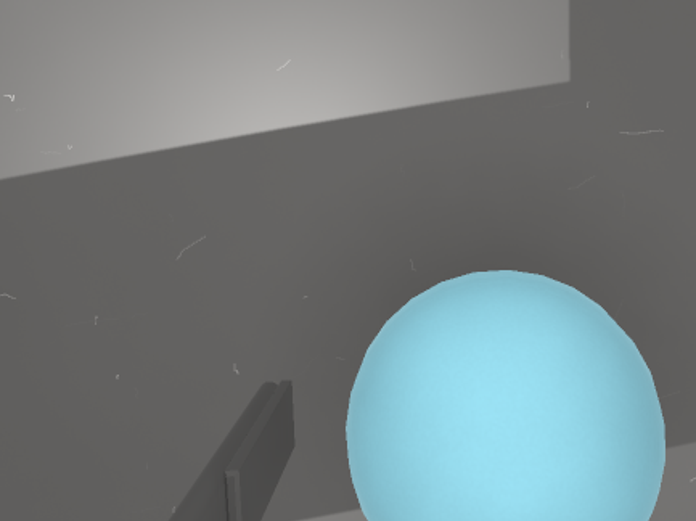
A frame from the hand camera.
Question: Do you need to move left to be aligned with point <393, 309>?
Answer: Yes.

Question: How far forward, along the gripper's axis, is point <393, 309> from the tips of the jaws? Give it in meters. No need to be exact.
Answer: 0.06

